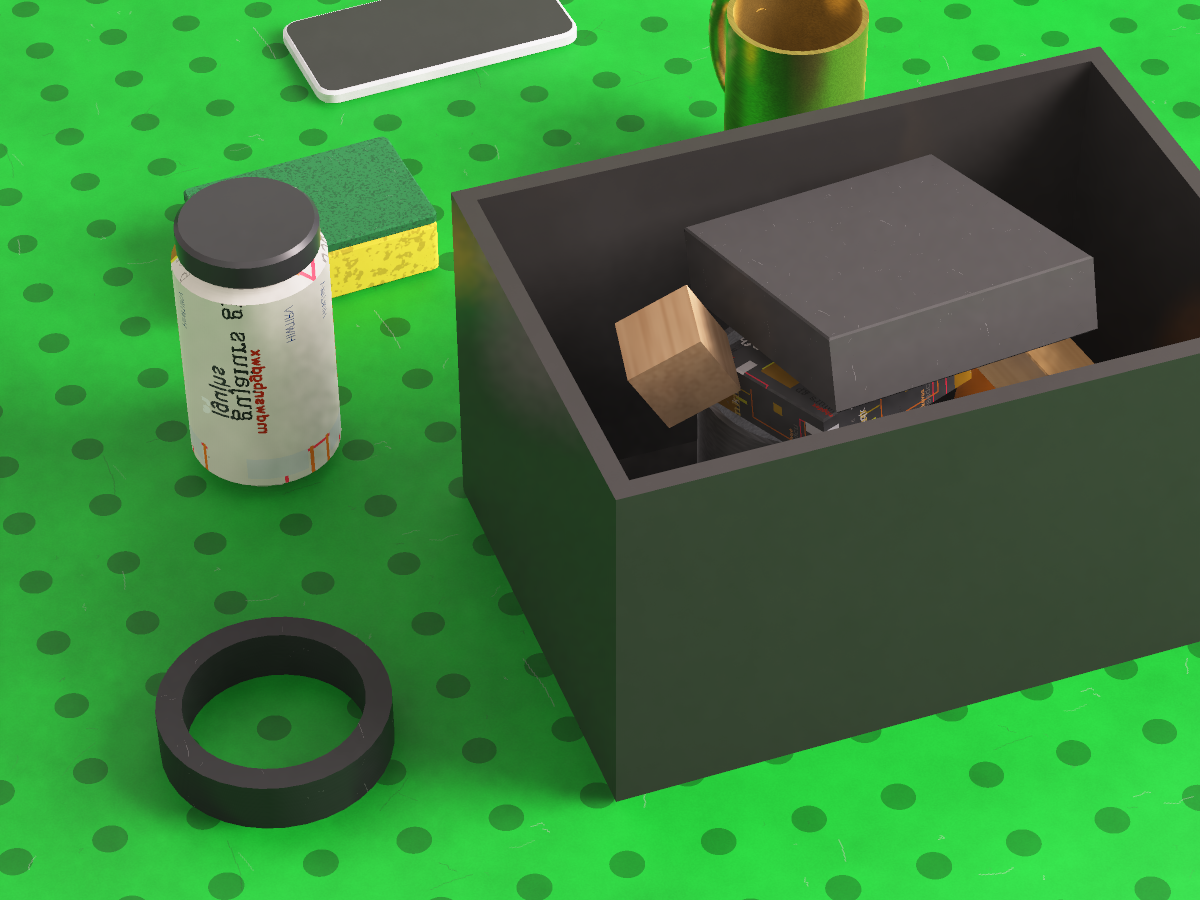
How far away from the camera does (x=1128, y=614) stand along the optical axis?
1454 mm

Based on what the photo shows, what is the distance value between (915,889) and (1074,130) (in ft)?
1.186

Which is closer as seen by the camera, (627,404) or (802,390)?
(802,390)

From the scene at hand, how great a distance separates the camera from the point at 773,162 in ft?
4.858

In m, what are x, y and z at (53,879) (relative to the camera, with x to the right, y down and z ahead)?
(-0.220, 0.173, 1.386)

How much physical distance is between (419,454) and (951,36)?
0.420m

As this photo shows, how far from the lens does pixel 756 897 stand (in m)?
1.378

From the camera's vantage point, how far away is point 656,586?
52.76 inches

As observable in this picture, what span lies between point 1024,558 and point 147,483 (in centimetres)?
40.8

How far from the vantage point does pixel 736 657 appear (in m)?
1.384

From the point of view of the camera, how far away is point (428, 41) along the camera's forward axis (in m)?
1.796

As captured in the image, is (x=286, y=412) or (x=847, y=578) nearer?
(x=847, y=578)

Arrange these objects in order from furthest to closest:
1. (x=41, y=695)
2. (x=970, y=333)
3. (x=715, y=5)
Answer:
1. (x=715, y=5)
2. (x=41, y=695)
3. (x=970, y=333)

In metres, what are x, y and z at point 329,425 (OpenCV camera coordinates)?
(-0.122, -0.011, 1.550)

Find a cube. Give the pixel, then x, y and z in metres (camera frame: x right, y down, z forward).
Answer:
(677, 356), at (0.031, -0.038, 1.395)

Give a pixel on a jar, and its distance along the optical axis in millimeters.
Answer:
(256, 331), 1488 millimeters

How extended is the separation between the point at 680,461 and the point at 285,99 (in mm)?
342

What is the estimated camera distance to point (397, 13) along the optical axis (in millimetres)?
1814

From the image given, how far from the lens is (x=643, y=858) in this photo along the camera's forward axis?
1393 mm
